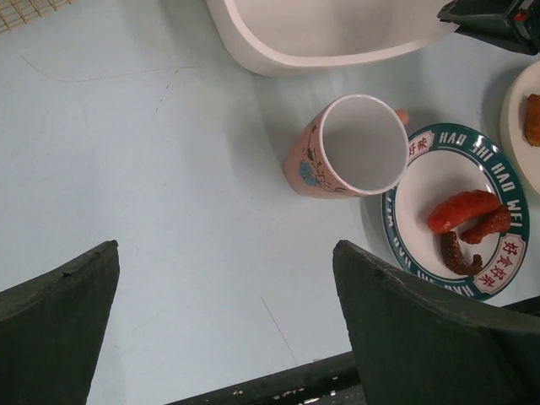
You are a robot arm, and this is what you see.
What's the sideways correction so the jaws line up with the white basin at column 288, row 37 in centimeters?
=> I'd say 6.7 centimetres to the right.
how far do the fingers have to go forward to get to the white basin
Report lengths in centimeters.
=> I'd say 31.3 centimetres.
